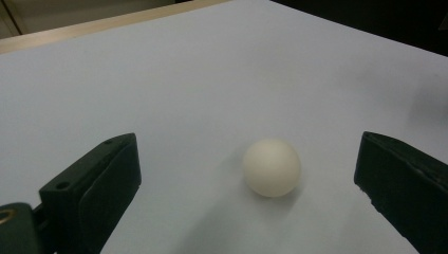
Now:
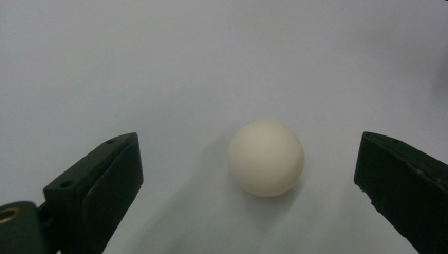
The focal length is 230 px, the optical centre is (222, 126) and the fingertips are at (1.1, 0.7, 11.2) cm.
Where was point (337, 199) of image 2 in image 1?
[333, 202]
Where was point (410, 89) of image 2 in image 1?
[391, 116]
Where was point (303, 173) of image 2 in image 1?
[301, 182]
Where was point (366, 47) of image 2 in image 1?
[353, 84]
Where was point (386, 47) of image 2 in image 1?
[369, 84]
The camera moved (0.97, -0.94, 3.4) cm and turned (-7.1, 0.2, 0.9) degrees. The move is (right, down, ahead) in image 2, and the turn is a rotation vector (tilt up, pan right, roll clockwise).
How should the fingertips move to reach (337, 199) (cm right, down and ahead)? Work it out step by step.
In image 1: (333, 202)
Lens distortion: small
Corrected for the turn = (333, 202) rotated by (7.1, -0.2, -0.9) degrees = (329, 170)
Disparity in y = 170 - 199 = -29 px
Pixels from centre = 170 - 126 = 44 px
Depth = (focal length * move down - pixels from centre * move ahead) / disparity = (230 * (-0.94) - 44 * 3.4) / (-29) = (-216.2 - 149.6) / (-29) = -365.8 / (-29) = 12.6 cm
Right of the camera = (x - centre x) * depth / focal length = (337 - 222) * 12.6 / 230 = 6.3 cm
Down from the camera = (y - centre y) * depth / focal length = (199 - 126) * 12.6 / 230 = 4.0 cm
Offset = (right, down, depth) - fingertips = (6.3, 4.0, 12.6) - (1.1, 0.7, 11.2) = (5.2, 3.3, 1.4) cm
Would closing now pinch that exact spot? no
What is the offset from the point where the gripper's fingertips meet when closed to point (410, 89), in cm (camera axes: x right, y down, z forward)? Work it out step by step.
In image 1: (391, 116)
Lens distortion: small
Corrected for the turn = (391, 116) rotated by (7.1, -0.2, -0.9) degrees = (392, 85)
Disparity in x = 392 - 410 = -18 px
Pixels from centre = 392 - 222 = 170 px
Depth = (focal length * move right - pixels from centre * move ahead) / disparity = (230 * 0.97 - 170 * 3.4) / (-18) = (223.1 - 578) / (-18) = -354.9 / (-18) = 19.7 cm
Right of the camera: about 16.3 cm
Down from the camera: about -3.2 cm
Offset = (right, down, depth) - fingertips = (16.3, -3.2, 19.7) - (1.1, 0.7, 11.2) = (15.2, -3.9, 8.5) cm
Would closing now pinch that exact spot? no
